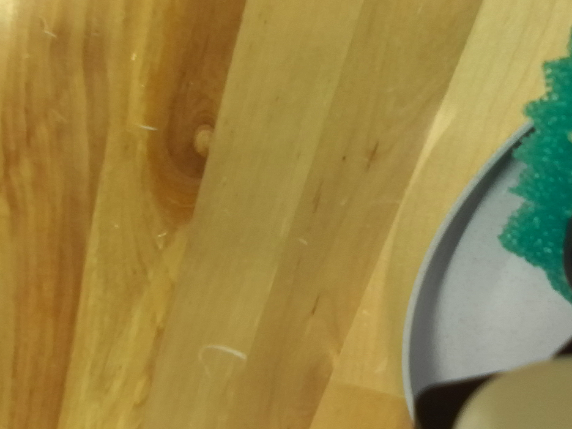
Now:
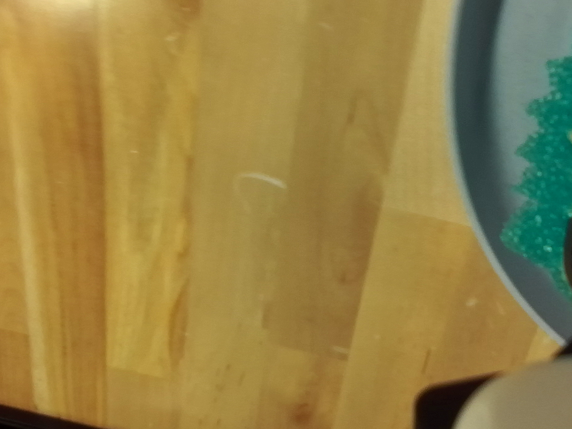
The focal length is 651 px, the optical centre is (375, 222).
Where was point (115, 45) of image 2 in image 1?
[104, 236]
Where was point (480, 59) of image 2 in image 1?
[429, 288]
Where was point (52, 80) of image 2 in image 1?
[36, 257]
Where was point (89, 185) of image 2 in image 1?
[58, 343]
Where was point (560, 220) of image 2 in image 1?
on the gripper
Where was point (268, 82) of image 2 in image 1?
[243, 278]
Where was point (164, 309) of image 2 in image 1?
out of view
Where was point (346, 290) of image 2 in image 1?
out of view
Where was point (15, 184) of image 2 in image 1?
out of view
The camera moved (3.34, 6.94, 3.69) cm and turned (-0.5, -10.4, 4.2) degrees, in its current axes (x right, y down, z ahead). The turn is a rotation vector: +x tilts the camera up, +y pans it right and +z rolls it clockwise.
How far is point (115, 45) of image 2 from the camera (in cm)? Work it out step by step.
Same point in image 1: (104, 236)
Lens distortion: small
Corrected for the turn = (104, 236) rotated by (0.5, 10.4, -4.2) degrees = (236, 244)
Parallax in y = 244 − 45 = 199 px
Pixels from centre = 244 − 222 = 22 px
Depth = (focal length × move down − pixels from centre × move ahead) ÷ parallax = (651 × 6.94 − 22 × 3.69) ÷ 199 = (4517.94 − 81.18) ÷ 199 = 4436.76 ÷ 199 = 22.3 cm
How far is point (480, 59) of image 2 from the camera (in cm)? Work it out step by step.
Same point in image 1: (429, 288)
Lens distortion: small
Corrected for the turn = (429, 288) rotated by (0.5, 10.4, -4.2) degrees = (556, 276)
Parallax in y = 276 − 59 = 217 px
Pixels from centre = 276 − 222 = 54 px
Depth = (focal length × move down − pixels from centre × move ahead) ÷ parallax = (651 × 6.94 − 54 × 3.69) ÷ 217 = (4517.94 − 199.26) ÷ 217 = 4318.68 ÷ 217 = 19.9 cm
